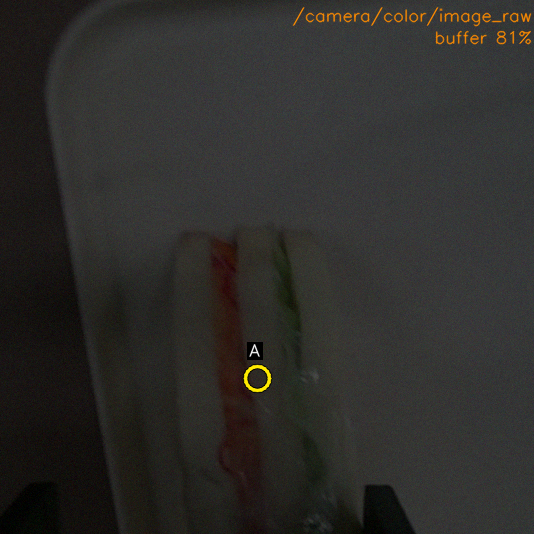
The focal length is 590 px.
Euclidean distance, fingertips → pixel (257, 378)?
3.8 cm
